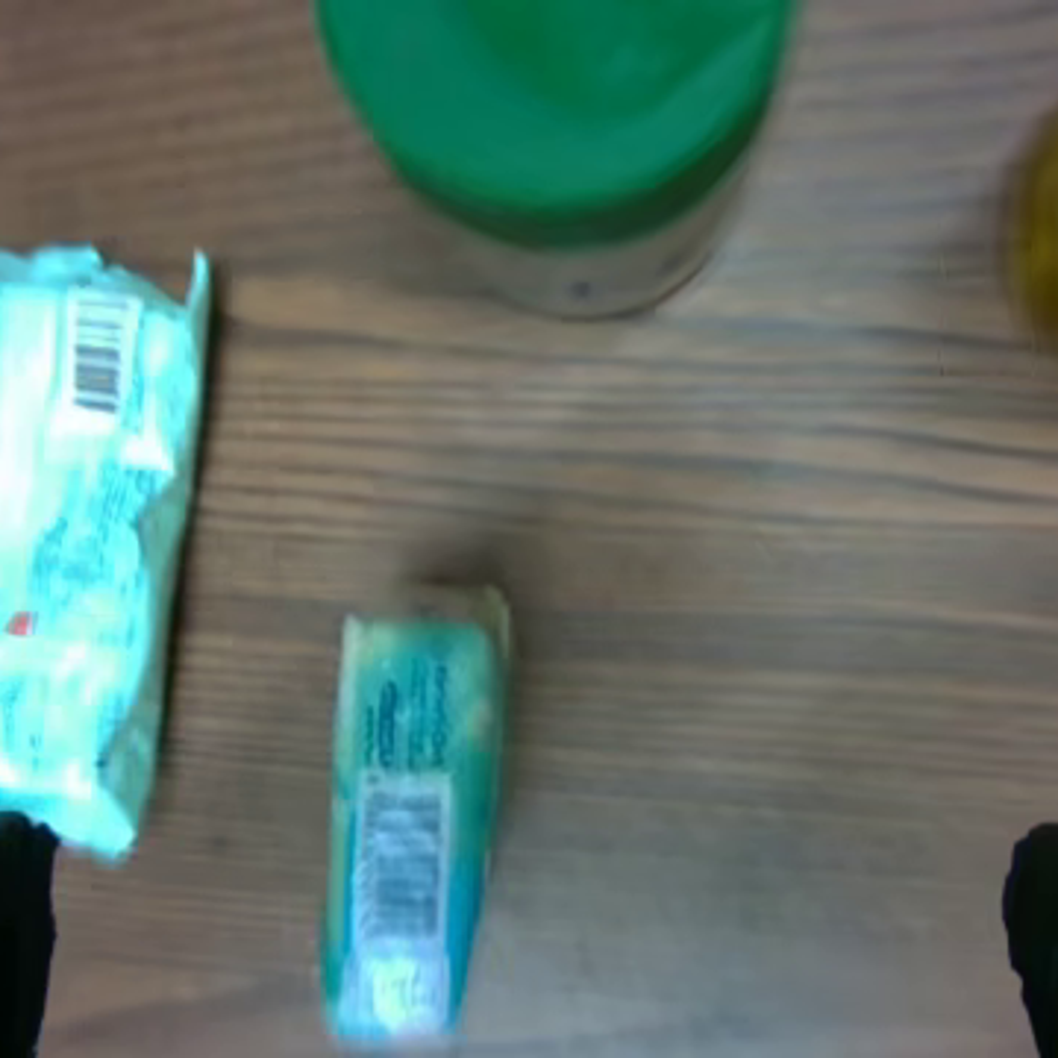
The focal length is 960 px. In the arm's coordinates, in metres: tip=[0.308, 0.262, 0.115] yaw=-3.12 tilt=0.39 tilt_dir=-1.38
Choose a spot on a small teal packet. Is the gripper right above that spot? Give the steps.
Small teal packet: pixel (427, 650)
Spot straight below the gripper: (590, 659)
Offset right in the picture ≈ -0.026 m
Offset up in the picture ≈ 0.011 m
Picture right, in the arm's axes = (cos(yaw), sin(yaw)) = (cos(-3.12), sin(-3.12)) = (-1.000, -0.022)
Picture up, in the arm's axes = (-sin(yaw), cos(yaw)) = (0.022, -1.000)
Move = offset right × picture right + offset up × picture up = -0.026 × (-1.000, -0.022) + 0.011 × (0.022, -1.000) = (0.026, -0.010) m
New position = tip + move = (0.308, 0.262) + (0.026, -0.010) = (0.334, 0.252) m
Distance to move = √(0.026² + (-0.010)²) = 0.028 m
Lined up (within 0.02 m)? 0.028 ≥ 0.02, so no
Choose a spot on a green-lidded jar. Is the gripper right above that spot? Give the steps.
Green-lidded jar: pixel (565, 113)
Spot straight below the gripper: (590, 659)
Offset right in the picture ≈ -0.001 m
Offset up in the picture ≈ 0.088 m
Picture right, in the arm's axes = (cos(yaw), sin(yaw)) = (cos(-3.12), sin(-3.12)) = (-1.000, -0.022)
Picture up, in the arm's axes = (-sin(yaw), cos(yaw)) = (0.022, -1.000)
Move = offset right × picture right + offset up × picture up = -0.001 × (-1.000, -0.022) + 0.088 × (0.022, -1.000) = (0.003, -0.088) m
New position = tip + move = (0.308, 0.262) + (0.003, -0.088) = (0.311, 0.174) m
Distance to move = √(0.003² + (-0.088)²) = 0.088 m
Lined up (within 0.02 m)? 0.088 ≥ 0.02, so no
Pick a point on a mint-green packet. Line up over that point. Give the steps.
Mint-green packet: pixel (27, 368)
Spot straight below the gripper: (590, 659)
Offset right in the picture ≈ -0.120 m
Offset up in the picture ≈ 0.063 m
Picture right, in the arm's axes = (cos(yaw), sin(yaw)) = (cos(-3.12), sin(-3.12)) = (-1.000, -0.022)
Picture up, in the arm's axes = (-sin(yaw), cos(yaw)) = (0.022, -1.000)
Move = offset right × picture right + offset up × picture up = -0.120 × (-1.000, -0.022) + 0.063 × (0.022, -1.000) = (0.121, -0.060) m
New position = tip + move = (0.308, 0.262) + (0.121, -0.060) = (0.429, 0.202) m
Distance to move = √(0.121² + (-0.060)²) = 0.135 m
Lined up already (within 0.02 m)? 0.135 ≥ 0.02, so no
